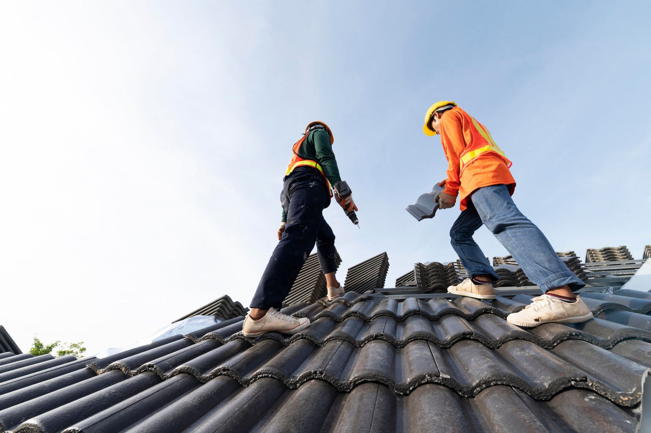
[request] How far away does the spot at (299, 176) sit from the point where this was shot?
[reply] approximately 2.81 meters
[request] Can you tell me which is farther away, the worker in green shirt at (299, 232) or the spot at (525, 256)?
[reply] the worker in green shirt at (299, 232)
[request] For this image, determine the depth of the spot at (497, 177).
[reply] approximately 2.30 meters
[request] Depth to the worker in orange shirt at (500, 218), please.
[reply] approximately 2.22 meters
